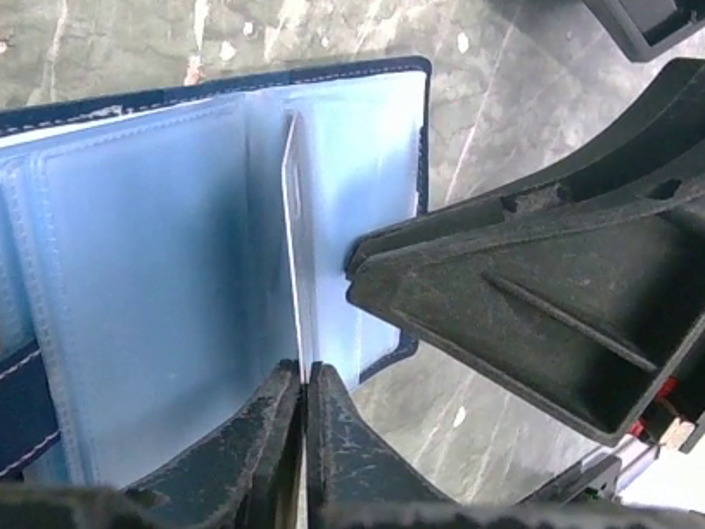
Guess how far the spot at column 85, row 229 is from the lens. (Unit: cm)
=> 13.1 cm.
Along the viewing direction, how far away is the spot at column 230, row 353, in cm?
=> 16.9 cm.
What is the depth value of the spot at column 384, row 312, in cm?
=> 17.9 cm.
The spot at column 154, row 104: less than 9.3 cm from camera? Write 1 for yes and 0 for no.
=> 0
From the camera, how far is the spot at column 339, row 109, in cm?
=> 18.5 cm.
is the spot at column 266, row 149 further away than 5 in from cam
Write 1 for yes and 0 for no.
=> 1
